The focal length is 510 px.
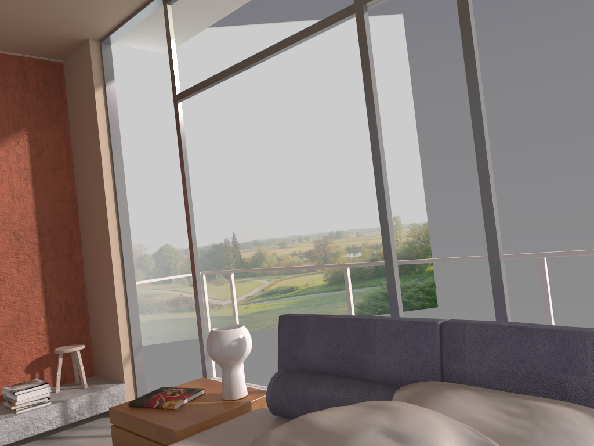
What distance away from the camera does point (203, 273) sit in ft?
15.9

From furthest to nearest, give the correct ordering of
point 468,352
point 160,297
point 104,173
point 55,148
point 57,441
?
point 160,297 > point 55,148 > point 104,173 > point 57,441 > point 468,352

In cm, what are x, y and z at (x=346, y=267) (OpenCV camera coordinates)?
(35, 31, 363)

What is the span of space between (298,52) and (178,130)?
19195 millimetres

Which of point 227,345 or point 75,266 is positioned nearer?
point 227,345

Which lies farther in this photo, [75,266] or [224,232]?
[224,232]

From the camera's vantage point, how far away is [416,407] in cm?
147

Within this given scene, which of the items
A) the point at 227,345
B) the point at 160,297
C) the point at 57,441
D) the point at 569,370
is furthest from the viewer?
the point at 160,297

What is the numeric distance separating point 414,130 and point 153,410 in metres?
21.0

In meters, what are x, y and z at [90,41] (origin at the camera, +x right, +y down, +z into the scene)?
(-1.74, -1.53, 4.33)

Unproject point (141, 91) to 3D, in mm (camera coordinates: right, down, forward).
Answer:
(-6351, -5378, 21056)

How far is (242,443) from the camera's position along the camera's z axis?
6.30 ft

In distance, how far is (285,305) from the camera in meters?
21.3

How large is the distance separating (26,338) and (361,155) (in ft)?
61.0

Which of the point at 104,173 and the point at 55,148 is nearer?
the point at 104,173

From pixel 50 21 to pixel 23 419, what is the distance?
2.96 meters

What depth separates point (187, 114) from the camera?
21198 millimetres

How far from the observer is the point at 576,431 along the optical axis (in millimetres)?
1258

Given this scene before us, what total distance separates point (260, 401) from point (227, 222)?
18.9 m

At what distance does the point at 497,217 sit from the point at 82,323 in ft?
12.6

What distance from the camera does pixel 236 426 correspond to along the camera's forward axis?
82.8 inches

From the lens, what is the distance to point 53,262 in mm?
4496

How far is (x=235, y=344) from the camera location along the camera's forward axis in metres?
2.44
